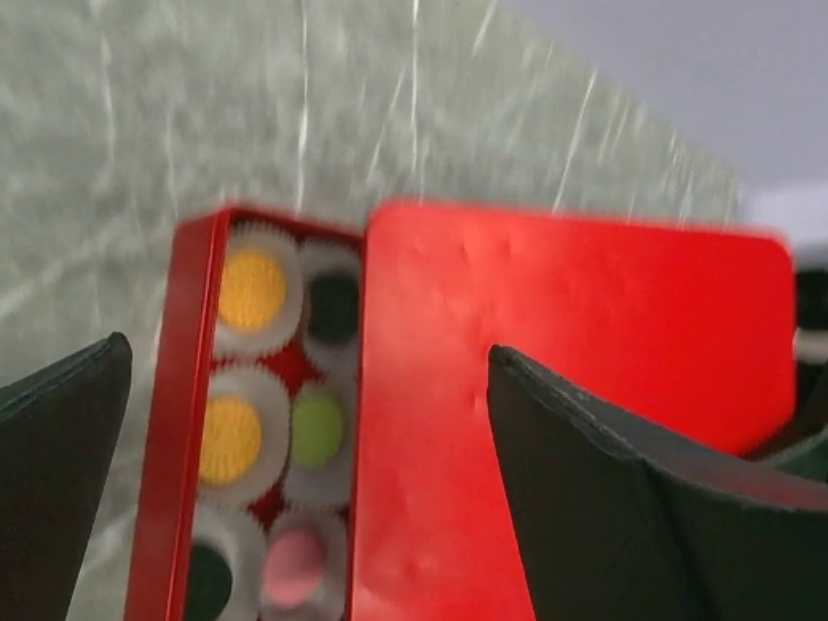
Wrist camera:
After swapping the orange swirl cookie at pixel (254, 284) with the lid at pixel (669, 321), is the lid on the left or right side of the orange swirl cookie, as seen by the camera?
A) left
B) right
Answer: A)
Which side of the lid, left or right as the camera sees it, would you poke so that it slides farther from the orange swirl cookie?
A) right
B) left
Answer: B)
